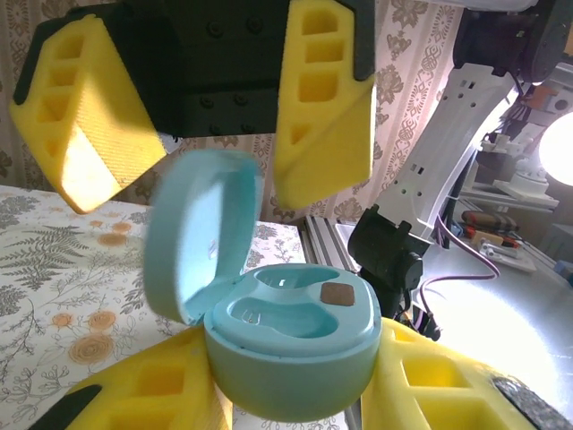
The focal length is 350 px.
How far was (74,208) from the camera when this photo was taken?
0.331 feet

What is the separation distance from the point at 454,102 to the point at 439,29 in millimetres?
333

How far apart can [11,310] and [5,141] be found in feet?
1.383

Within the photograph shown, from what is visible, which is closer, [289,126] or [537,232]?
[289,126]

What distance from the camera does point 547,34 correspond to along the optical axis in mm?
336

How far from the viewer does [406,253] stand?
396 mm

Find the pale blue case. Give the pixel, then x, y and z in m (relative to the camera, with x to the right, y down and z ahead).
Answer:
(286, 349), at (0.000, 0.024, 0.063)

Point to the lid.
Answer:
(202, 237)

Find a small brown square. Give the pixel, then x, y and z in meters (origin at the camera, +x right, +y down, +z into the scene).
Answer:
(336, 294), at (0.012, 0.020, 0.087)

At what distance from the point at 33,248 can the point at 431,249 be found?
2.320ft

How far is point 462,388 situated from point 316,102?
0.070 metres

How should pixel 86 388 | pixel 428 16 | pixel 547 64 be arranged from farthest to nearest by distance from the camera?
pixel 428 16
pixel 547 64
pixel 86 388

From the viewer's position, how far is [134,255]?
505 mm

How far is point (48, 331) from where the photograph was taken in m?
0.358

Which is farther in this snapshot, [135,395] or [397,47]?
[397,47]

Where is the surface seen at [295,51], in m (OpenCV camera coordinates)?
(0.001, -0.045, 0.096)

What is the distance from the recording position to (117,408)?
5.7 centimetres

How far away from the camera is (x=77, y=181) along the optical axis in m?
0.101

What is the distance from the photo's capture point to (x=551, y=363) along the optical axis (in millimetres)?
485

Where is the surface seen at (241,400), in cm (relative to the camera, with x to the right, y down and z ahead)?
(-1.0, 3.7, 6.8)
